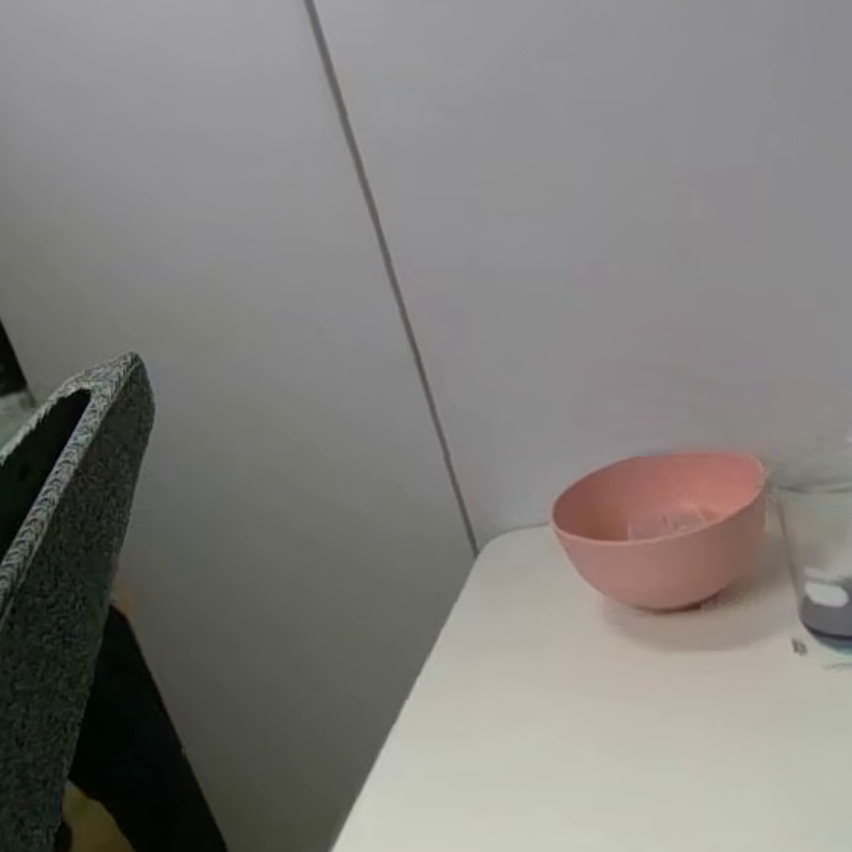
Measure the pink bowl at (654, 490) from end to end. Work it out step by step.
True size ≈ 13.5 cm
Edges: (556, 530), (762, 530)
Size in the image = 762 − 556 = 206 px
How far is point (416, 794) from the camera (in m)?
0.559
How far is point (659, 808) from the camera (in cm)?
49.4
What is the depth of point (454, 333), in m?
0.809
